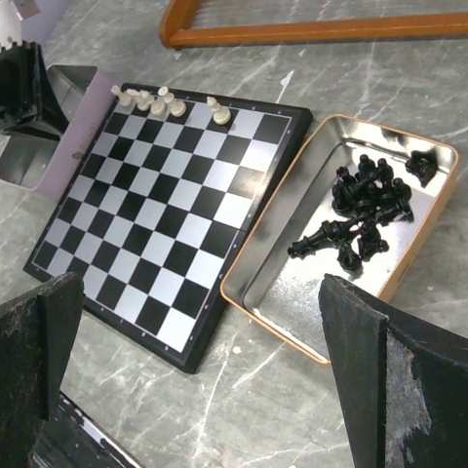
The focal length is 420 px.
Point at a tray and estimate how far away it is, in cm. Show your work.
Position in the image: (270, 287)
Edges: (278, 335), (400, 131)
Apparent size = sqrt((400 - 278)^2 + (335 - 131)^2) = 238 px
Real size: about 20.4 cm
Distance from the camera = focal length * real size / apparent size = 420 * 20.4 / 238 = 36.0 cm
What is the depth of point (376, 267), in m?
0.35
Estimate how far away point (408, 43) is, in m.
0.42
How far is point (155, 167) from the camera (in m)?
0.49
